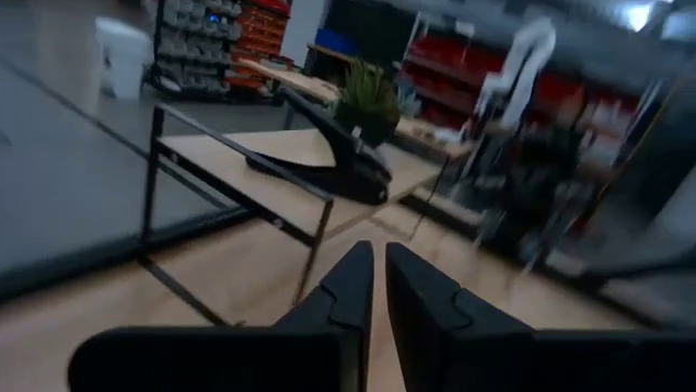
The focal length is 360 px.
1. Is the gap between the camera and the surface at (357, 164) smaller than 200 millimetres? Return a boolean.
False
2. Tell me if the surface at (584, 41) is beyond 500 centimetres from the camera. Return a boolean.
False
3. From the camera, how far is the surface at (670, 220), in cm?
Somewhere near 257.0 centimetres.
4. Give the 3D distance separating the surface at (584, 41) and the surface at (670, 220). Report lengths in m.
Best guess: 1.475 metres.
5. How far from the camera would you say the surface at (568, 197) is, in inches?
Around 24.5 inches.
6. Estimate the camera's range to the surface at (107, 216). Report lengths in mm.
Looks like 1566 millimetres.
